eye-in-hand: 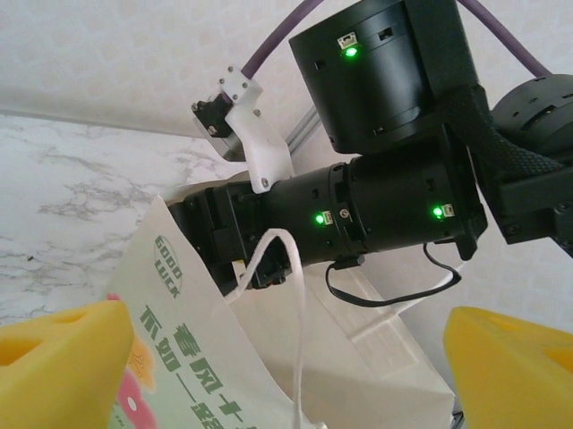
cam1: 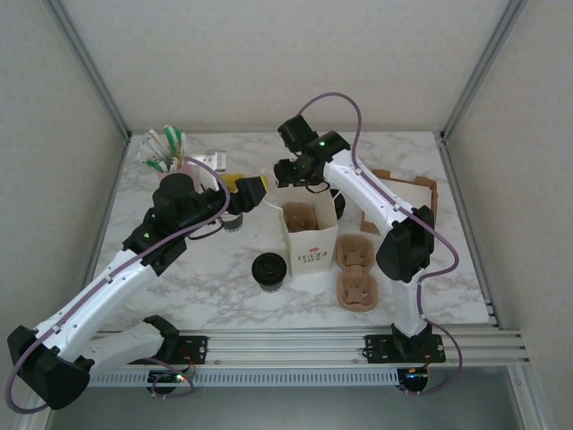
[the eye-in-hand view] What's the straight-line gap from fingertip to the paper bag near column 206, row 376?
Distance from the claw tips to the paper bag near column 206, row 376 is estimated at 13.3 centimeters.
